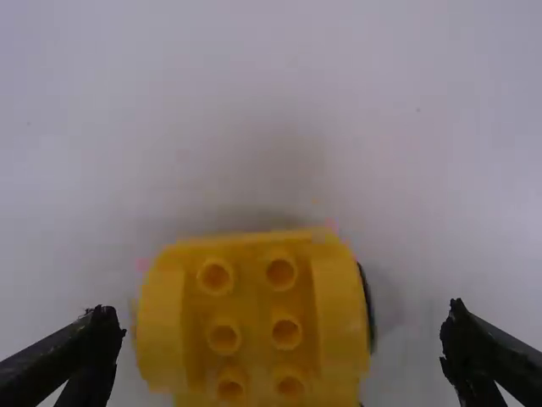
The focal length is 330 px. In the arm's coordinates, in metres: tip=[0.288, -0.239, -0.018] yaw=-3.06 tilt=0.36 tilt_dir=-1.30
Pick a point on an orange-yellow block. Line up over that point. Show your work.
Orange-yellow block: pixel (252, 318)
Spot straight below the gripper: (279, 326)
Offset right in the image ≈ -0.006 m
Offset up in the image ≈ 0.008 m
Image right, in the arm's axes = (cos(yaw), sin(yaw)) = (cos(-3.06), sin(-3.06)) = (-0.997, -0.082)
Image up, in the arm's axes = (-sin(yaw), cos(yaw)) = (0.082, -0.997)
Move = offset right × image right + offset up × image up = -0.006 × (-0.997, -0.082) + 0.008 × (0.082, -0.997) = (0.007, -0.007) m
New position = tip + move = (0.288, -0.239) + (0.007, -0.007) = (0.295, -0.246) m
Distance to move = √(0.007² + (-0.007)²) = 0.010 m
Lined up before the move (within 0.02 m)? 0.010 < 0.02, so yes
